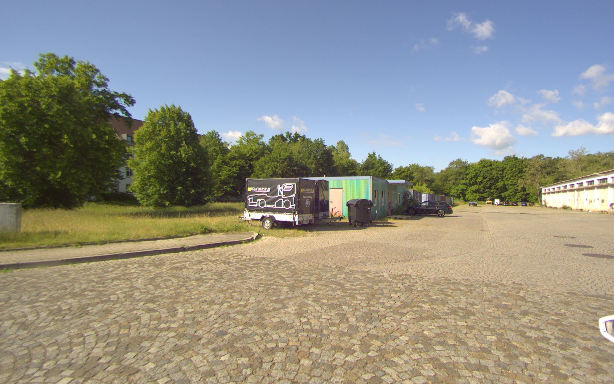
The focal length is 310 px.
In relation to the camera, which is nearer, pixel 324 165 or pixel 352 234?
pixel 352 234

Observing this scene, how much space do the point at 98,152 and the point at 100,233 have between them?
15.7 meters

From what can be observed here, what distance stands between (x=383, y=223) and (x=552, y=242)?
765cm

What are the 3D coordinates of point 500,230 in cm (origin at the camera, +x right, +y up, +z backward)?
(915, -167, -1508)

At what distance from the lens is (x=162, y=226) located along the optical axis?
11433 millimetres

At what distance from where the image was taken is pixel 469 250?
9.19 meters

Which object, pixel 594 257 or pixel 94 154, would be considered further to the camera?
pixel 94 154

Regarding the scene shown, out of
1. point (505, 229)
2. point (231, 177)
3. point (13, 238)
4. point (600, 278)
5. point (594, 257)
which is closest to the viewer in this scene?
point (600, 278)

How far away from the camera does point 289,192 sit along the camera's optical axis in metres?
14.3

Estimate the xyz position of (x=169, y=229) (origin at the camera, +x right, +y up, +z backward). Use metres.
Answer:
(-5.08, -1.23, -11.46)

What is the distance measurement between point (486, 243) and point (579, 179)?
6083 centimetres

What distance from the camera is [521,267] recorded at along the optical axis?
6.97 metres

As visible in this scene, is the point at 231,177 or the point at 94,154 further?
the point at 231,177

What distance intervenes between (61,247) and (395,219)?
17.6 metres

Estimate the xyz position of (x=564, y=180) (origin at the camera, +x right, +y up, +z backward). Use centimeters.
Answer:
(5298, 268, -6529)

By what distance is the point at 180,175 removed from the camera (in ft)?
123

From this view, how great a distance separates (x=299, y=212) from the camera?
47.3ft

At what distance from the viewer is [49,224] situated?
34.4 ft

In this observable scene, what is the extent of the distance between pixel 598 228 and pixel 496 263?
13.9 metres

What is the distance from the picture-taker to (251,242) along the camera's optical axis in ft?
35.1

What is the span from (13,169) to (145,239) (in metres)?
17.1

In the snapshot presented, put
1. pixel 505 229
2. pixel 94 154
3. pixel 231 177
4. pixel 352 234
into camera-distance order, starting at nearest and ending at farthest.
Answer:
pixel 352 234, pixel 505 229, pixel 94 154, pixel 231 177

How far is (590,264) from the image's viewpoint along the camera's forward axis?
7489 mm
